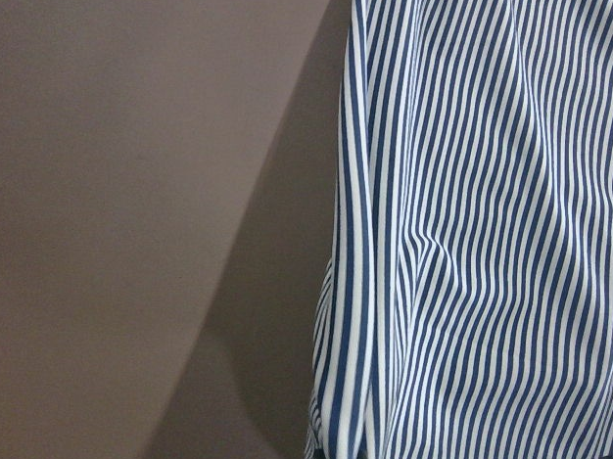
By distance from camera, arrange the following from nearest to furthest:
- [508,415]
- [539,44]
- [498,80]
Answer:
[508,415] < [498,80] < [539,44]

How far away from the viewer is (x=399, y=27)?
9.84 inches

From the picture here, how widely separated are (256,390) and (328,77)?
7.13 inches

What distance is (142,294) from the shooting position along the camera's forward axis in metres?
0.23

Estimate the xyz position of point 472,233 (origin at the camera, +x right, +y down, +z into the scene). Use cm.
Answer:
(9.4, 0.2, 25.9)

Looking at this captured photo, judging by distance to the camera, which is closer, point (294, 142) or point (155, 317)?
point (155, 317)

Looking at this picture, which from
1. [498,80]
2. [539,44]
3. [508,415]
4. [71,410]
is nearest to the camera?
[71,410]

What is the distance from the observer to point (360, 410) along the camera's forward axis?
0.14 meters

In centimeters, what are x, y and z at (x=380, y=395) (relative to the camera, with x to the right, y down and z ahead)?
(2.3, 5.3, 14.3)

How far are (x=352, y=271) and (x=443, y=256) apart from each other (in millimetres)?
107

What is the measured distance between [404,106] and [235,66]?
3.88 inches

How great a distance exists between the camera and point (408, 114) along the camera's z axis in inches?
9.77

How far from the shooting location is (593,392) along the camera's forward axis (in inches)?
10.28

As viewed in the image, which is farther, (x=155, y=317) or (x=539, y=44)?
(x=539, y=44)

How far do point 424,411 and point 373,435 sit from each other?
10.9cm

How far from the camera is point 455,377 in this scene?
0.24 metres

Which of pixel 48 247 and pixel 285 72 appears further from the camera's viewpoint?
pixel 285 72

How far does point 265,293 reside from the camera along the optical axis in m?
0.24

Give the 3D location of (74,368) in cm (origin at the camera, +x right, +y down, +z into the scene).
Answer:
(-11.3, 6.8, 22.2)

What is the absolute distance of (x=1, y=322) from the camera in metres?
0.22

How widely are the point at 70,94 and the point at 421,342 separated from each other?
0.749 feet

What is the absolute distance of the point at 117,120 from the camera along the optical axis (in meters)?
0.24

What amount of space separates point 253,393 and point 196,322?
4.7 centimetres
